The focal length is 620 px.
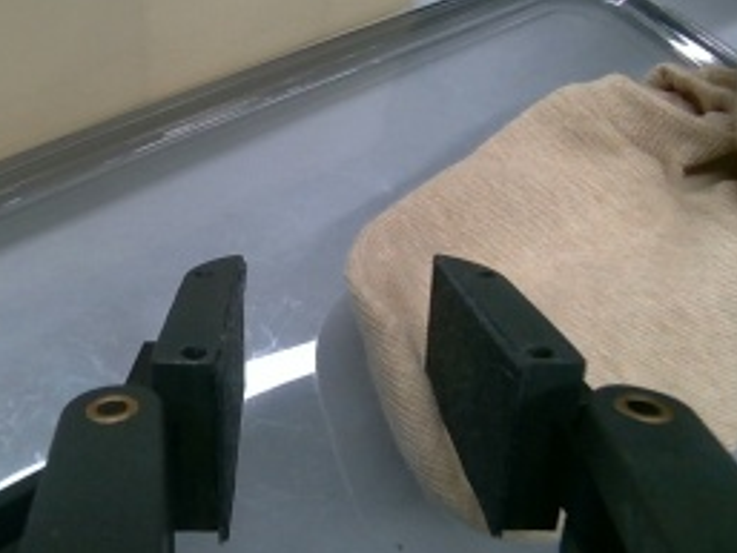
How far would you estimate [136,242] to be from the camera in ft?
0.451

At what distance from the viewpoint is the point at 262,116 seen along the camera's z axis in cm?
16.7

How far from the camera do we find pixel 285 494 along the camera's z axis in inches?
4.56

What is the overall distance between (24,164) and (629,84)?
5.82 inches

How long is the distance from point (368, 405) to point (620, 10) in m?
0.175

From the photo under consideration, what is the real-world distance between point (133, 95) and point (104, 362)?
6.9 centimetres

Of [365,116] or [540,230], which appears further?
[365,116]

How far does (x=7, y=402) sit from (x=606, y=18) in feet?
0.714

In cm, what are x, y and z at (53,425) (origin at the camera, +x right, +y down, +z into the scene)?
(-6.0, 2.9, 11.2)

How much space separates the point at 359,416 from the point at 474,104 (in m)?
0.104

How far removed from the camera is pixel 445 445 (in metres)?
0.106

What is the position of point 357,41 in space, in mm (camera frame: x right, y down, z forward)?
(-4, -71, 190)

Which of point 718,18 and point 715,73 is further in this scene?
point 718,18

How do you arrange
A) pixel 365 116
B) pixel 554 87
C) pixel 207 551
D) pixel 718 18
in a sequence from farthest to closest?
1. pixel 718 18
2. pixel 554 87
3. pixel 365 116
4. pixel 207 551

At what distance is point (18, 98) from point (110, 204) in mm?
31

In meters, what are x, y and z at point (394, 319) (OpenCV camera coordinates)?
(0.004, 0.008, 0.119)

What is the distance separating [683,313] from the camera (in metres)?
0.126

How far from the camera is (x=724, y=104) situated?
0.535 ft

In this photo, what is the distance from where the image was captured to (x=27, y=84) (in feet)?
0.409

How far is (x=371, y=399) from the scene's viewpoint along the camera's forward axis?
130 millimetres

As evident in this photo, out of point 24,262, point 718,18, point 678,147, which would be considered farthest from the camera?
point 718,18

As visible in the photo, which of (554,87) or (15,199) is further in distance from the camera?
(554,87)

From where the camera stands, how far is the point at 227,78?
16.7 cm
